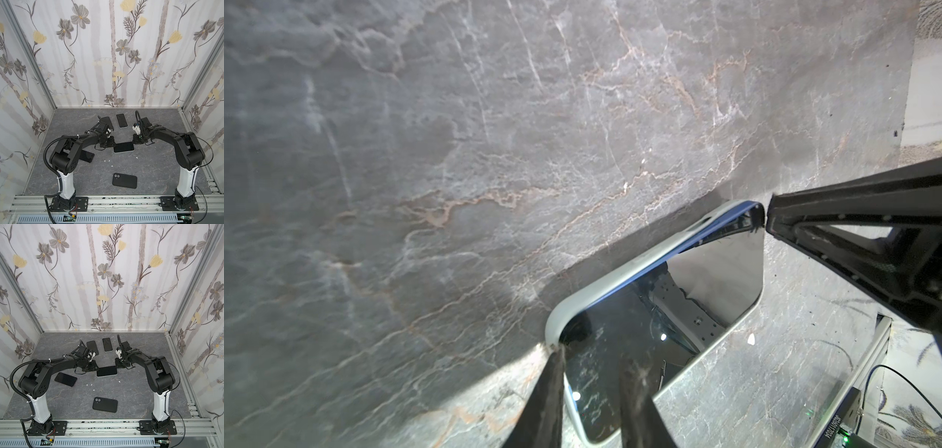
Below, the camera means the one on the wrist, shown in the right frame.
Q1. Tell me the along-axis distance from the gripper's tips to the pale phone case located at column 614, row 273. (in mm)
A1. 34 millimeters.

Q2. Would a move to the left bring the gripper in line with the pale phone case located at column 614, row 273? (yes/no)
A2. No.

